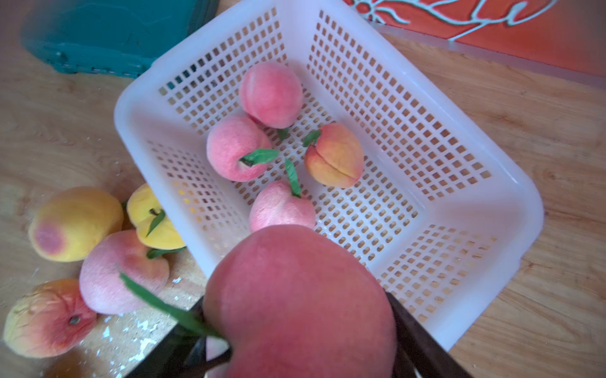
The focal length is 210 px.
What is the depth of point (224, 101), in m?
0.29
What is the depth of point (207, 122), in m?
0.29
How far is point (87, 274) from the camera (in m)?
0.21
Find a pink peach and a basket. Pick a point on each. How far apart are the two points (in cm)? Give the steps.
Pink peach: at (294, 294), depth ≈ 7.1 cm
Basket: at (524, 209), depth ≈ 18.9 cm
Offset in the image plane ≈ 20.5 cm
Depth offset = 18.9 - 7.1 = 11.8 cm
Straight-line distance = √(offset in the image plane² + depth offset²) = √(20.5² + 11.8²) = 23.7 cm
